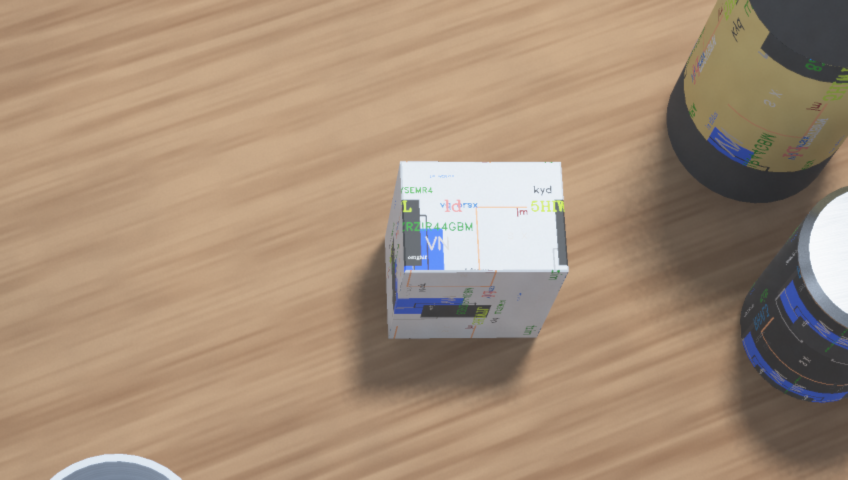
From where the picture was taken, the surface at (846, 200) is about eighty-two centimetres away.
The box near (474, 249) is at a depth of eighty-one centimetres.
The image puts the surface at (841, 248) at a depth of eighty-one centimetres.
Of the surface at (388, 105) and the surface at (826, 256), the one sitting further away is the surface at (388, 105).
The depth of the surface at (285, 188) is ninety-one centimetres.
The depth at the surface at (611, 365) is ninety centimetres.
Along the camera's viewing axis, the surface at (135, 166) is ninety-one centimetres out.
